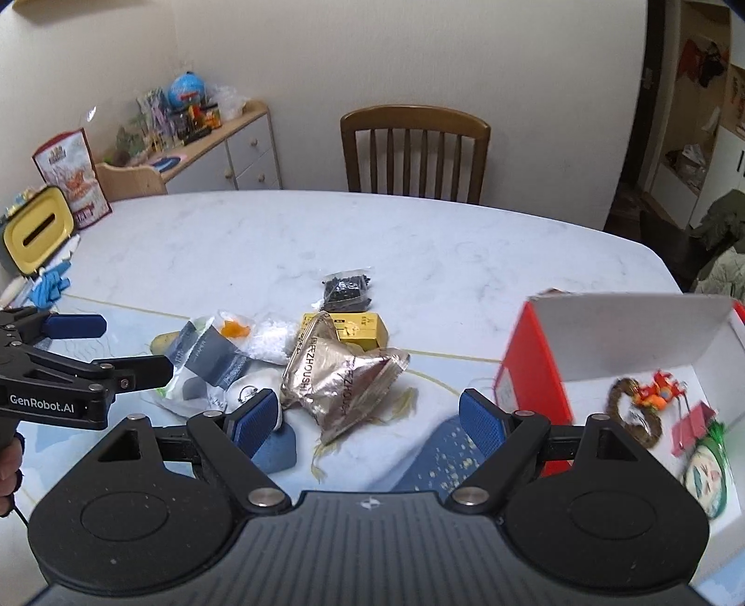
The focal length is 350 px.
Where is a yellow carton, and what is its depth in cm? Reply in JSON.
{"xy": [363, 326], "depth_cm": 30.8}
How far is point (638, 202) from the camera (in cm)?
209.0
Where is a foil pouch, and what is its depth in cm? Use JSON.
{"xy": [339, 378], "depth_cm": 25.4}
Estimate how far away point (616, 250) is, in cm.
43.1
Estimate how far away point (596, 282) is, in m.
0.383
